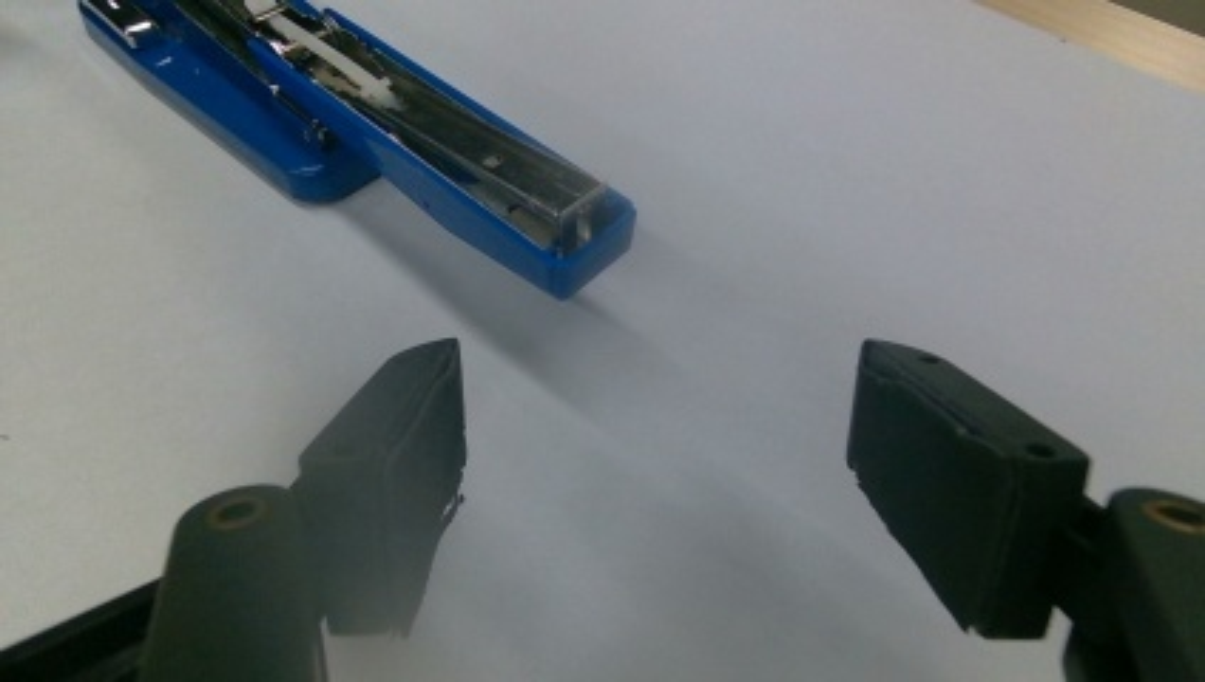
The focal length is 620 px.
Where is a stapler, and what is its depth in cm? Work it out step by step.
Location: (308, 95)
Opposite edges: (304, 201), (398, 55)
Size in pixels = sqrt((398 - 304)^2 + (201 - 55)^2) = 174 px
Real size ≈ 4.6 cm
Depth = focal length * real size / size in pixels = 620 * 4.6 / 174 = 16.4 cm
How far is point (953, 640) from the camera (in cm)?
11.8
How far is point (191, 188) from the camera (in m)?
0.171
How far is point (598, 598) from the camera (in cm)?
11.9
